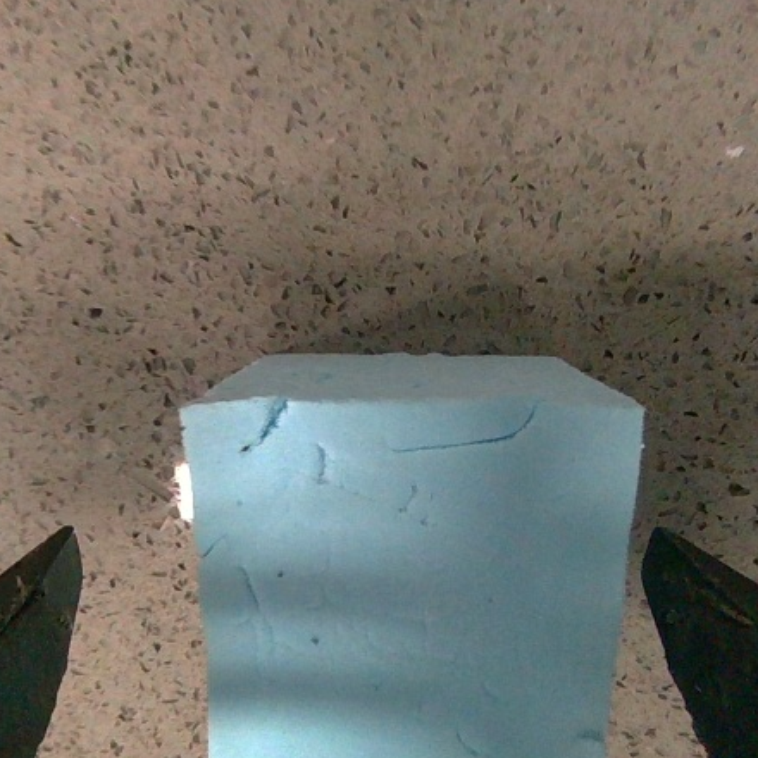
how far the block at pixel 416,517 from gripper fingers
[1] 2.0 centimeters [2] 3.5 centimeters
1
